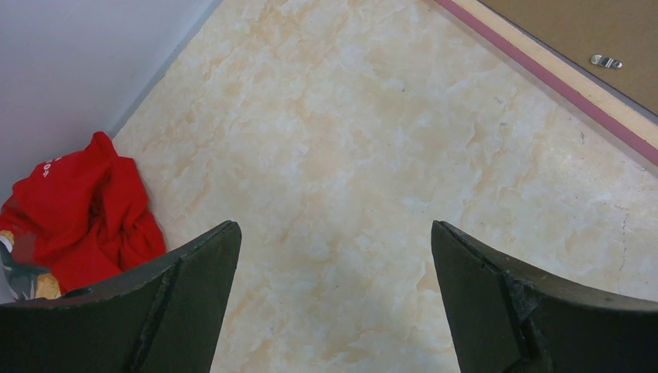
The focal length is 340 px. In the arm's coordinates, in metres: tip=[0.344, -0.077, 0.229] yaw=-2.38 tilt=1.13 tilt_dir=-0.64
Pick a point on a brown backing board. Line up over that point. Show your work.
Brown backing board: pixel (586, 27)
Spot straight below the gripper: (405, 250)
Error right in the picture ≈ 0.185 m
Error up in the picture ≈ 0.210 m
Picture right, in the arm's axes = (cos(yaw), sin(yaw)) = (cos(-2.38), sin(-2.38)) = (-0.724, -0.690)
Picture up, in the arm's axes = (-sin(yaw), cos(yaw)) = (0.690, -0.724)
Move = error right × picture right + error up × picture up = 0.185 × (-0.724, -0.690) + 0.210 × (0.690, -0.724) = (0.011, -0.280) m
Goal = tip + move = (0.344, -0.077) + (0.011, -0.280) = (0.355, -0.357) m
Distance to move = √(0.011² + (-0.280)²) = 0.280 m
Lined up before the move (within 0.02 m)? 0.280 ≥ 0.02, so no
